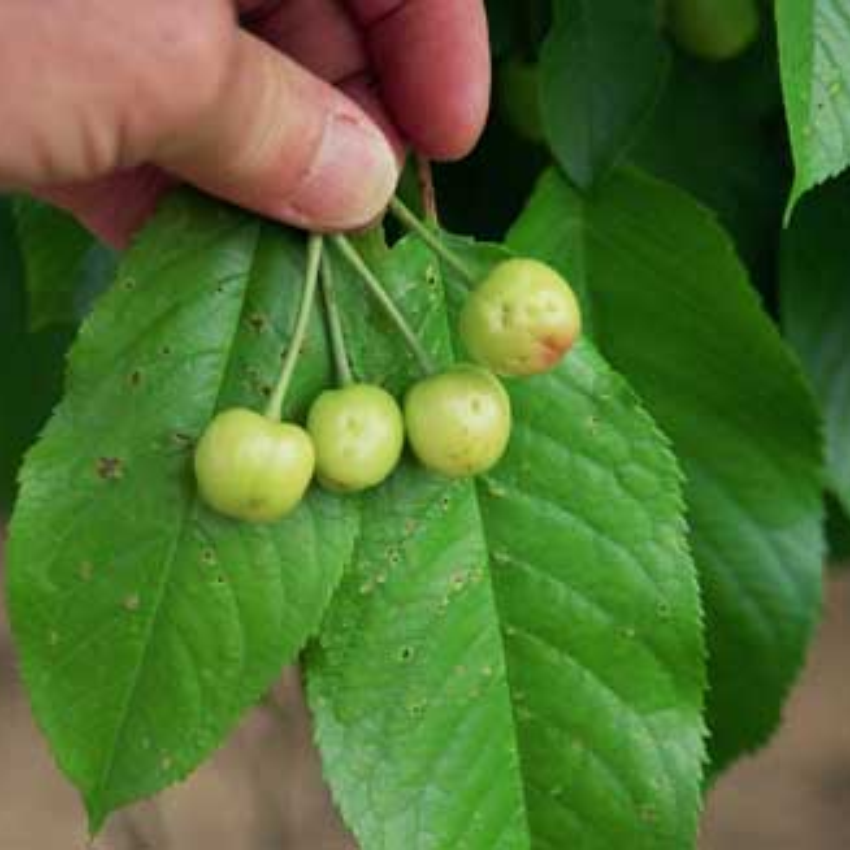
(1) Tell me if the green cherry at (253,466) would slide into a 3 centimetres opening without touching the sides. Return JSON.
Solution: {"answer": true}
(2) open gripper how much for the green leaf at (144,528) in cm? Return JSON.
Solution: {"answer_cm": 5.3}
